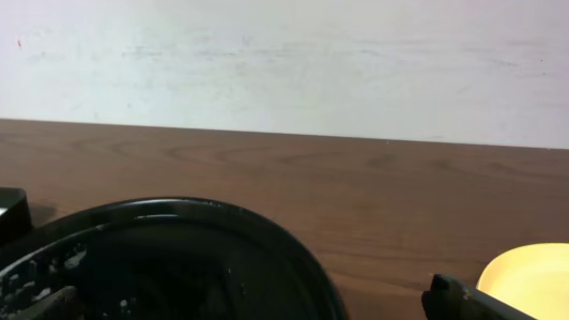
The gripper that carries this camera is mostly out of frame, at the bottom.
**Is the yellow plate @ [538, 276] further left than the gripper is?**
no

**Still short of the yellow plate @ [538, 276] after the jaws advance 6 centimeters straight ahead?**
yes

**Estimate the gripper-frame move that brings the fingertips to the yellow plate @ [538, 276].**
right 23.7 centimeters, down 11.4 centimeters, forward 15.3 centimeters

